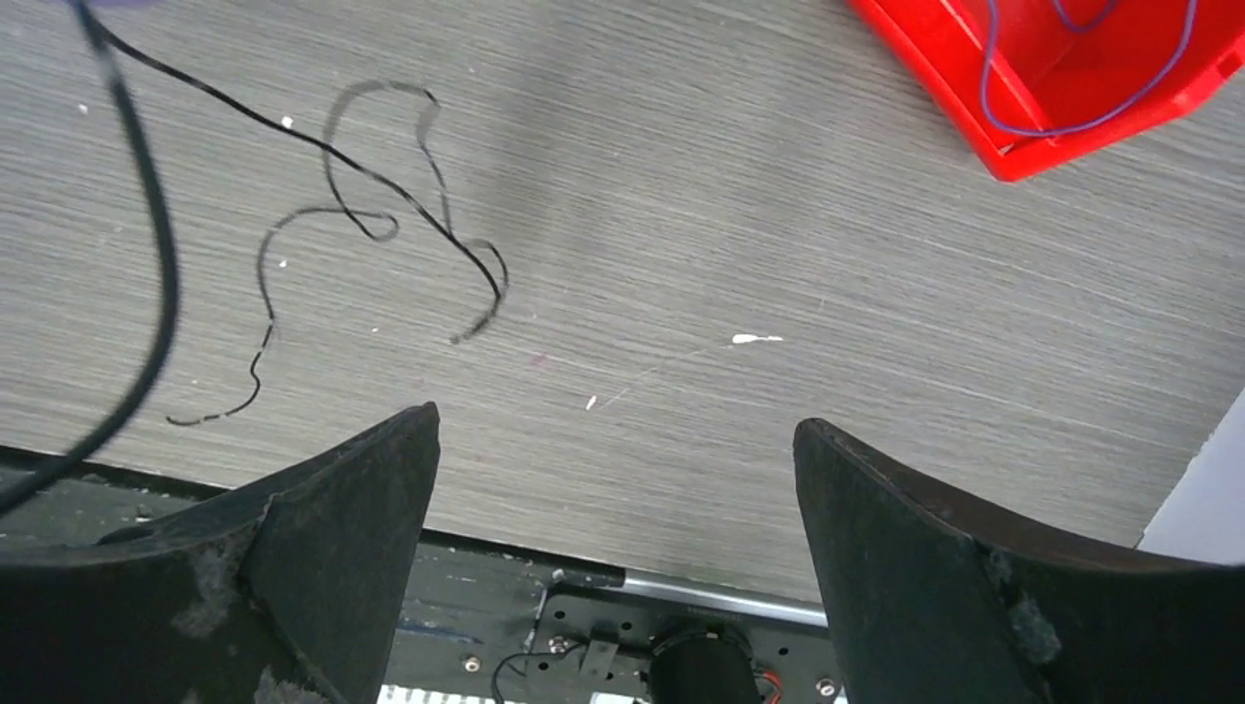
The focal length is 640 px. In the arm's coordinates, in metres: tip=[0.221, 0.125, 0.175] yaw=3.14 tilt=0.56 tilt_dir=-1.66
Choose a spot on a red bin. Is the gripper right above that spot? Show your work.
Red bin: pixel (1065, 74)
Going straight down, the gripper lands at: (600, 282)
Offset right in the image ≈ 0.199 m
Offset up in the image ≈ 0.093 m
Image right, in the arm's axes = (cos(yaw), sin(yaw)) = (cos(3.14), sin(3.14)) = (-1.000, 0.002)
Image up, in the arm's axes = (-sin(yaw), cos(yaw)) = (-0.002, -1.000)
Move = offset right × image right + offset up × image up = 0.199 × (-1.000, 0.002) + 0.093 × (-0.002, -1.000) = (-0.199, -0.093) m
New position = tip + move = (0.221, 0.125) + (-0.199, -0.093) = (0.022, 0.032) m
Distance to move = √((-0.199)² + (-0.093)²) = 0.220 m
Lined up (within 0.02 m)? 0.220 ≥ 0.02, so no
